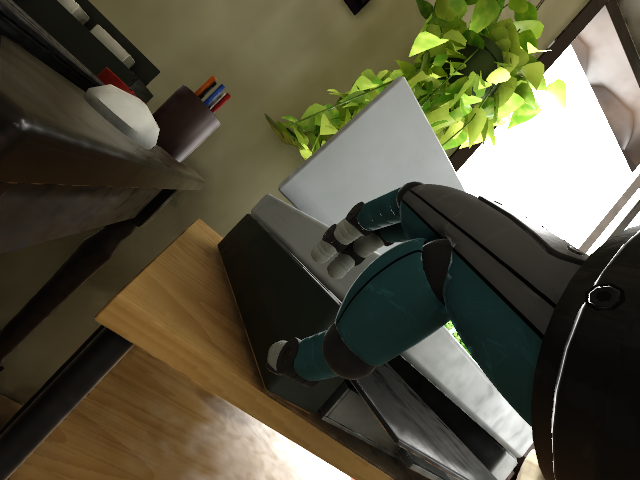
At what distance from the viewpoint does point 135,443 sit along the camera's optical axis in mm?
289

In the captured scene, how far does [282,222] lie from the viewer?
39.1 cm

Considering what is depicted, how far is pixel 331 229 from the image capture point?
166mm

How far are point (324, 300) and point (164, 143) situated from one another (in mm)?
409

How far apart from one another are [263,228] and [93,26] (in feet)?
1.577

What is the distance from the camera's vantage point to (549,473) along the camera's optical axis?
1.76 inches

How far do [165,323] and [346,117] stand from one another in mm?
656

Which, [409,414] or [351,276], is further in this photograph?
[409,414]

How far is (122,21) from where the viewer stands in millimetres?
650

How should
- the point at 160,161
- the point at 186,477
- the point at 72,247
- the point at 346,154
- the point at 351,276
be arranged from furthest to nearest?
the point at 72,247 > the point at 346,154 > the point at 186,477 > the point at 160,161 > the point at 351,276

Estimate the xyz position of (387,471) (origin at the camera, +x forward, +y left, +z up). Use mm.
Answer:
(266, -61, -210)

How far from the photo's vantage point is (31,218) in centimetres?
25.6

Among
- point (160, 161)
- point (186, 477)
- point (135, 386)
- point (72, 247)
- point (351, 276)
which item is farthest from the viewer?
point (72, 247)

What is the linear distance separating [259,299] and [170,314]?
0.104 m

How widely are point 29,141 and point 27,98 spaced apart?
2.2 centimetres

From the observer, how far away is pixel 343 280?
233 mm

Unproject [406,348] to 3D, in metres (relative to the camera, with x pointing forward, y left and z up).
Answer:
(0.082, -0.024, -0.030)

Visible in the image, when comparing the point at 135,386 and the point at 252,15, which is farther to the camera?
the point at 252,15

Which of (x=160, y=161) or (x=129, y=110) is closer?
(x=129, y=110)

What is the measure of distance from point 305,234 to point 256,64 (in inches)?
24.37

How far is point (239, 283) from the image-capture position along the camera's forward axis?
0.355m

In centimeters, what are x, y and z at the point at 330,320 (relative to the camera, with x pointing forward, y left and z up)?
(21.8, -0.8, -6.0)

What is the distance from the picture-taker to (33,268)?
67.5 centimetres
